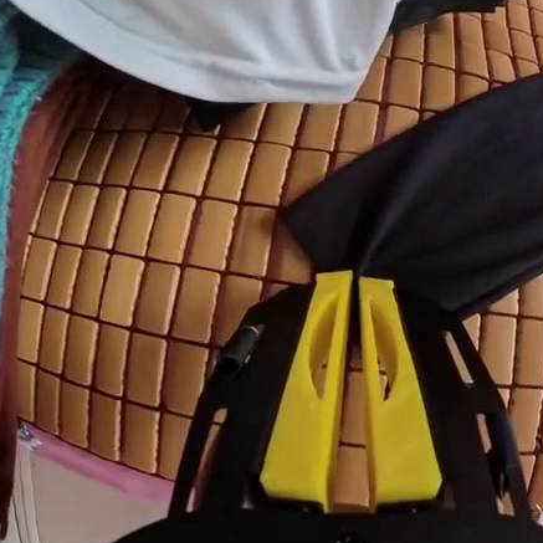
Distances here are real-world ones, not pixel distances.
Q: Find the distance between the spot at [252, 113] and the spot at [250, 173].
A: 4.3 centimeters
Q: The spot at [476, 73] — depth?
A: 19.5 centimeters
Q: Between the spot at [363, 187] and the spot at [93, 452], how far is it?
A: 23.3 centimeters
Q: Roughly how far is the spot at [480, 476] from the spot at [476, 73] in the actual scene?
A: 25.3 centimeters
